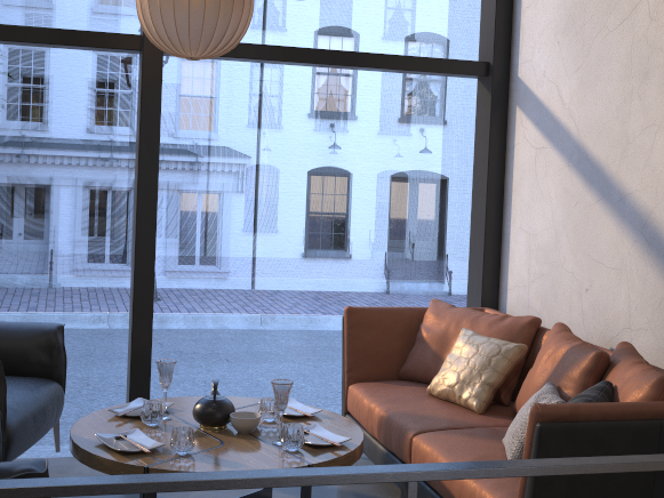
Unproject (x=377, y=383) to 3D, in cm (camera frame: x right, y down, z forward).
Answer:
(22, 65, 498)

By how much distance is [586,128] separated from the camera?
453cm

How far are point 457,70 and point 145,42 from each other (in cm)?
163

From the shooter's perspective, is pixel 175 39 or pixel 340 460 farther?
pixel 175 39

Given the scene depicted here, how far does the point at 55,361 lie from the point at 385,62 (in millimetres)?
2196

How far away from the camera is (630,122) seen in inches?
165

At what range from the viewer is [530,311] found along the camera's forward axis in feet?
16.6

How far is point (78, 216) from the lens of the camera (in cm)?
502

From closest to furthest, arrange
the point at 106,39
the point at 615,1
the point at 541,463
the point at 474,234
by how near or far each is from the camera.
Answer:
the point at 541,463 → the point at 615,1 → the point at 106,39 → the point at 474,234

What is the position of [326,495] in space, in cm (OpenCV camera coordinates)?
(-2, 108, 450)

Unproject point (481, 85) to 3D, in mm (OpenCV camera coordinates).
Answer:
(810, -888, 5435)

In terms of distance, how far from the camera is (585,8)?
14.9 ft

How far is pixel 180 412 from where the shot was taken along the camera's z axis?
410 centimetres

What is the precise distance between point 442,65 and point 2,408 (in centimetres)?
278

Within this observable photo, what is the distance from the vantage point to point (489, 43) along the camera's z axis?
5.34 meters

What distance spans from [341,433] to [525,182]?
188cm

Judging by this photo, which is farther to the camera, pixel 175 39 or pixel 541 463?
pixel 175 39

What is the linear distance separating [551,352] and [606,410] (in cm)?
103

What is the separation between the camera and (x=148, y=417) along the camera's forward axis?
12.7ft

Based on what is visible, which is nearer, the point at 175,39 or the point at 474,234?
the point at 175,39

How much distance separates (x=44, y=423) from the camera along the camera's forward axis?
4281mm

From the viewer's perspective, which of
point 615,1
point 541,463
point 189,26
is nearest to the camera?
point 541,463

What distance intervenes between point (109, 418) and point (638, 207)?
7.45 feet
